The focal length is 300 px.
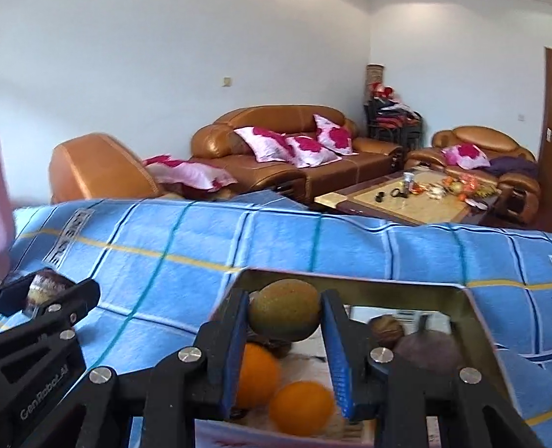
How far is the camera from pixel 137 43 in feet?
5.983

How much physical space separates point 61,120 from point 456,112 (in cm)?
425.0

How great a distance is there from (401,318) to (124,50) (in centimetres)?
242.1

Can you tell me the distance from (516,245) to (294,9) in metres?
3.429

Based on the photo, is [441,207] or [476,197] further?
[476,197]

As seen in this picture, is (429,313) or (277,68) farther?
(277,68)

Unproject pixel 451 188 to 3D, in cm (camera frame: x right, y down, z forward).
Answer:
(106.8, -21.5, 160.2)

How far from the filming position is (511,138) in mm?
2602

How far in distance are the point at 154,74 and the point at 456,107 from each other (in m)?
3.537

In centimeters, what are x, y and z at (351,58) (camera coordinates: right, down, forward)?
(101.5, -223.7, 353.8)

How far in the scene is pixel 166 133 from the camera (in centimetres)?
226.4

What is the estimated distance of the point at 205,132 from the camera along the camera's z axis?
7.791 feet

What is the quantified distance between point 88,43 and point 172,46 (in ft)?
2.345

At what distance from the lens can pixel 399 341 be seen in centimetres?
19.0

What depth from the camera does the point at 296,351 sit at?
22.2 cm

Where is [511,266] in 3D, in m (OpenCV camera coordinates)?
(0.243, 0.046, 0.239)

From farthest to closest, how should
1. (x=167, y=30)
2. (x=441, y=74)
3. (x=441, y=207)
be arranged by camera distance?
(x=441, y=74), (x=167, y=30), (x=441, y=207)

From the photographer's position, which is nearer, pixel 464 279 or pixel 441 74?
pixel 464 279

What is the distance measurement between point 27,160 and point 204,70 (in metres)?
1.625

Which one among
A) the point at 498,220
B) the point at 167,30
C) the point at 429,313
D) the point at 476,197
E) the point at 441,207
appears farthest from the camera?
the point at 498,220

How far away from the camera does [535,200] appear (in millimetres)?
2029

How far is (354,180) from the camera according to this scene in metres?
2.534

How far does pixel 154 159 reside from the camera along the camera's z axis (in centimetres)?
174.7
